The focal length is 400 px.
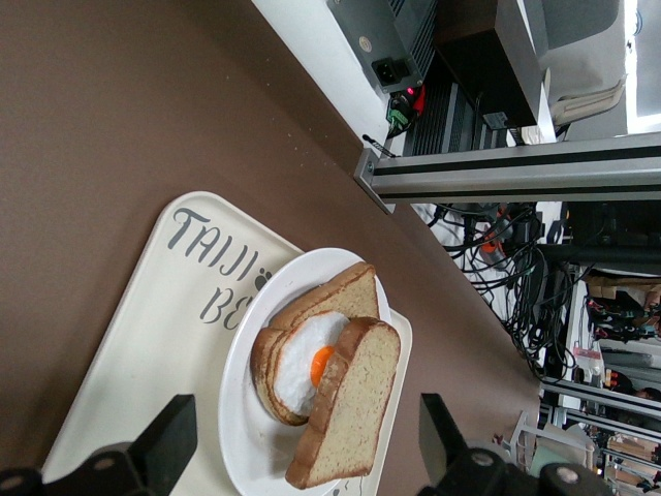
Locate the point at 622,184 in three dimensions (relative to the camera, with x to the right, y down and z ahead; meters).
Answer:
(0.227, -0.054, 0.313)

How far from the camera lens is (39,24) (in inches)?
8.15

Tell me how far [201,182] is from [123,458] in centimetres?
21.2

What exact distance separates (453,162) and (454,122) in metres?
0.138

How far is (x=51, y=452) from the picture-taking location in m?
0.220

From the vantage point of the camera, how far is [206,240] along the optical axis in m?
0.291

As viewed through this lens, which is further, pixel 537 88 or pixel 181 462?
pixel 537 88

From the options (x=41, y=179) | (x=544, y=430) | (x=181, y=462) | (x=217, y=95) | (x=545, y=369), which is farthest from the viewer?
(x=545, y=369)

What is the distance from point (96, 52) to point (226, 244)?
0.144m

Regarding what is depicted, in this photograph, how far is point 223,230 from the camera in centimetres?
30.2

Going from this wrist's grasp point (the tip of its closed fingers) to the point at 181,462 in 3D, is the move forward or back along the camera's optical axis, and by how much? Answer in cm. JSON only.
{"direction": "back", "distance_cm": 2.7}

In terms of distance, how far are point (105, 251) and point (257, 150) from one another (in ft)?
0.466

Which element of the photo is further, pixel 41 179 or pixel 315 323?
pixel 315 323

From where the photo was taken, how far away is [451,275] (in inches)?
25.96

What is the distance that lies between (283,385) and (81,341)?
150 mm

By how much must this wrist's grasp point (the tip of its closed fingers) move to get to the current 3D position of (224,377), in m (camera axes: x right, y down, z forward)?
(-0.063, 0.022, 0.104)

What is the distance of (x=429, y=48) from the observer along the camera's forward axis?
1.429 ft

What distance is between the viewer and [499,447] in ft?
3.094

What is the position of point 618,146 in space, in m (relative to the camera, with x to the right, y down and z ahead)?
(0.225, -0.084, 0.314)

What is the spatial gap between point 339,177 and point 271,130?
99mm

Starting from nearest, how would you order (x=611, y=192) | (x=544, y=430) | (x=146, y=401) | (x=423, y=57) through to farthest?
1. (x=146, y=401)
2. (x=611, y=192)
3. (x=423, y=57)
4. (x=544, y=430)

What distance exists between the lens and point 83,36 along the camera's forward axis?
222 millimetres

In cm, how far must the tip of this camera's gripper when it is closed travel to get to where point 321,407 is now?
16.2

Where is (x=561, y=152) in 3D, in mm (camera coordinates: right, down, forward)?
(194, -85, 338)

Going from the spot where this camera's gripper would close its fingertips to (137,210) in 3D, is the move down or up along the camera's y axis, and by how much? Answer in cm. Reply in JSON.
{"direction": "up", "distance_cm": 8.9}

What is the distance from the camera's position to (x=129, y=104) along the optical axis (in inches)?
9.61

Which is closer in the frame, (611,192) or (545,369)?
(611,192)
